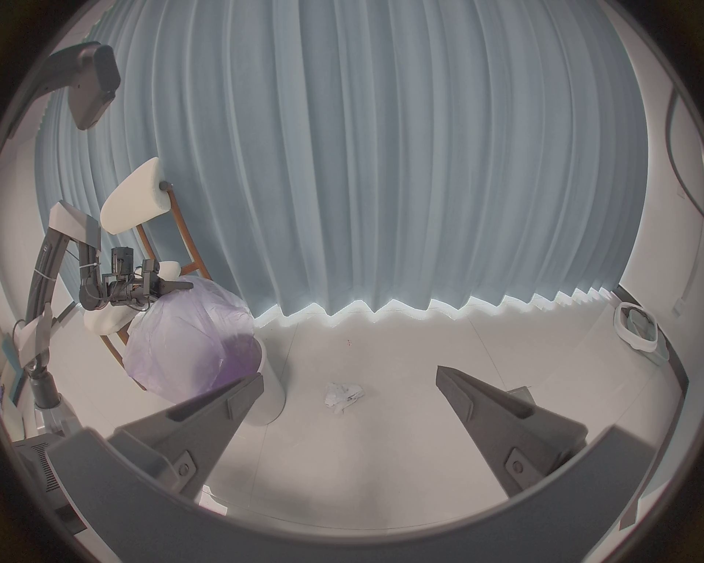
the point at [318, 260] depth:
27.0 in.
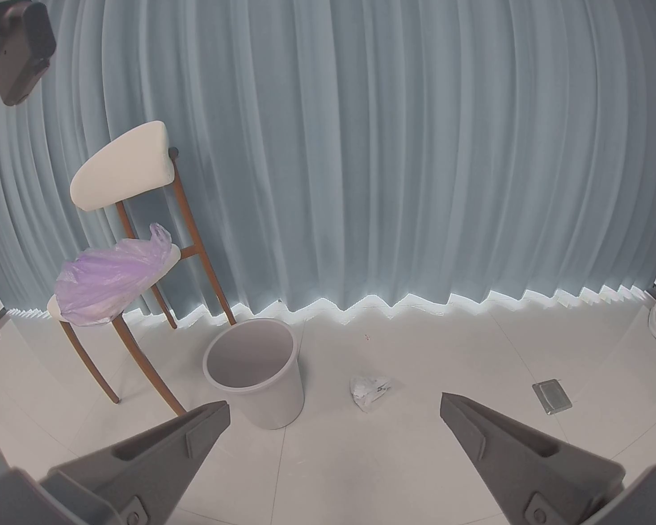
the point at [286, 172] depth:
28.6 in.
